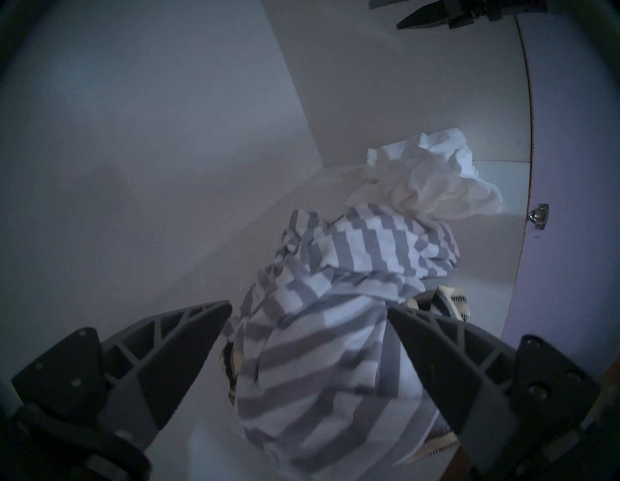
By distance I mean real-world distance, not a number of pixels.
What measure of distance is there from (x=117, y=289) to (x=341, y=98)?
62.2cm

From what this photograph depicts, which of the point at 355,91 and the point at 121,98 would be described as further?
the point at 355,91

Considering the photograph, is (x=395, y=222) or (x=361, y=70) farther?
(x=361, y=70)

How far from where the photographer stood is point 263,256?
0.428 metres

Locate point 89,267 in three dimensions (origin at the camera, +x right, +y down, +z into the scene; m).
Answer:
(-0.378, 0.049, 0.350)

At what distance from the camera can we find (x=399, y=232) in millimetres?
224

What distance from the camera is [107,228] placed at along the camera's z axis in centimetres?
36.4

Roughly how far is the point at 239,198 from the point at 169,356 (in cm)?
50.2

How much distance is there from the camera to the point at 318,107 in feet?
1.927

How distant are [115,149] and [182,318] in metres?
0.436

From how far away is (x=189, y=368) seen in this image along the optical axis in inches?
3.05

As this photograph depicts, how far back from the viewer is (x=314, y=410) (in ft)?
0.440

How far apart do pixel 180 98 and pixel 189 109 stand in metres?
0.027

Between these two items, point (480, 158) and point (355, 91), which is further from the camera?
point (355, 91)

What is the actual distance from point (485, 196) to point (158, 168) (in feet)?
1.764

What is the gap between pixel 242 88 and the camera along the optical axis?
496mm

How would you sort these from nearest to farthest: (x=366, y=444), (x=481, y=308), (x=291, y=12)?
1. (x=366, y=444)
2. (x=481, y=308)
3. (x=291, y=12)

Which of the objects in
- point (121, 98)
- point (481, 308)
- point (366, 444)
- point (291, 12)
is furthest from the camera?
point (291, 12)

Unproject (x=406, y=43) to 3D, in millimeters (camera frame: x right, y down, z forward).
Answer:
(184, -363, 376)

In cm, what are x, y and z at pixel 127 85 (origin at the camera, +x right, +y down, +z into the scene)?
(-31.8, -27.2, 34.4)

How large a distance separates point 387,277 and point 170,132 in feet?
1.507

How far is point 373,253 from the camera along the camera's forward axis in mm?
206

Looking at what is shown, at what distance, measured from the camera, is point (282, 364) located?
15.2 centimetres
